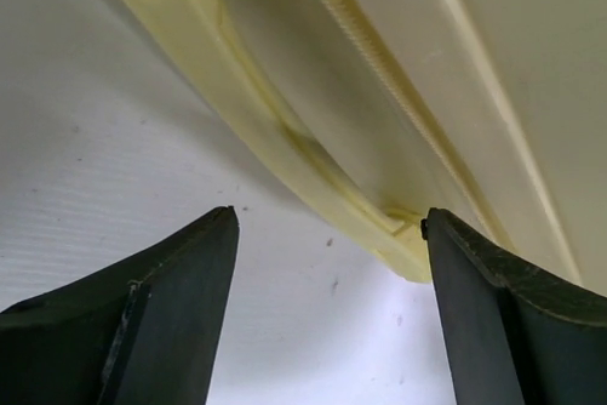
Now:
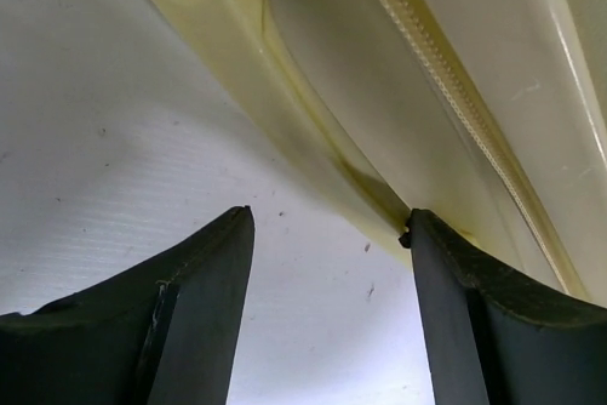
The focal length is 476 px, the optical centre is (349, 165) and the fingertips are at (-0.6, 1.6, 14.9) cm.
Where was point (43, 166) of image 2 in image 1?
[19, 160]
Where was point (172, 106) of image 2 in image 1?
[139, 105]
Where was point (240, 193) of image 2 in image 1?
[207, 188]
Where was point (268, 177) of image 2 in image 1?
[232, 173]
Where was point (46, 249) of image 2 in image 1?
[22, 236]
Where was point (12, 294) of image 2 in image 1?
out of view
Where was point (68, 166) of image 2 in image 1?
[43, 160]
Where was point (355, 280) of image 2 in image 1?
[320, 274]
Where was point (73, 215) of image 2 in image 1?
[48, 205]
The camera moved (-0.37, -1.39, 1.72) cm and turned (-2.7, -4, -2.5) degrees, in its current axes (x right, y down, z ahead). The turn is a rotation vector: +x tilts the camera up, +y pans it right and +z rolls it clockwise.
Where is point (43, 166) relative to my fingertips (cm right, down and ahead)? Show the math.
In image 1: (19, 160)
Lens distortion: small
Corrected for the turn = (19, 160) rotated by (2.7, 4, 2.5) degrees = (66, 125)
Disparity in y = 125 − 166 = -41 px
Pixels from centre = 125 − 165 = -40 px
Depth = (focal length × move down − pixels from centre × move ahead) / disparity = (476 × (-1.39) − (-40) × 1.72) / (-41) = (-661.64 − (-68.8)) / (-41) = -592.84 / (-41) = 14.5 cm
Right of the camera ≈ -9.5 cm
Down from the camera ≈ 0.0 cm
From the fingertips = (right, down, depth) − fingertips = (-9.5, 0.0, 14.5) − (-0.6, 1.6, 14.9) = (-8.9, -1.6, -0.4) cm
If I closed now, would that point be between the fingertips? no
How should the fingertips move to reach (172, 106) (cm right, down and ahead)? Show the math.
In image 1: (139, 105)
Lens distortion: small
Corrected for the turn = (139, 105) rotated by (2.7, 4, 2.5) degrees = (179, 76)
Disparity in y = 76 − 106 = -30 px
Pixels from centre = 76 − 165 = -89 px
Depth = (focal length × move down − pixels from centre × move ahead) / disparity = (476 × (-1.39) − (-89) × 1.72) / (-30) = (-661.64 − (-153.08)) / (-30) = -508.56 / (-30) = 17.0 cm
Right of the camera = (x − centre x) × depth / focal length = (172 − 349) × 17.0 / 476 = -6.3 cm
Down from the camera = (y − centre y) × depth / focal length = (106 − 165) × 17.0 / 476 = -2.1 cm
From the fingertips = (right, down, depth) − fingertips = (-6.3, -2.1, 17.0) − (-0.6, 1.6, 14.9) = (-5.7, -3.7, 2.1) cm
If I closed now, would that point be between the fingertips? no
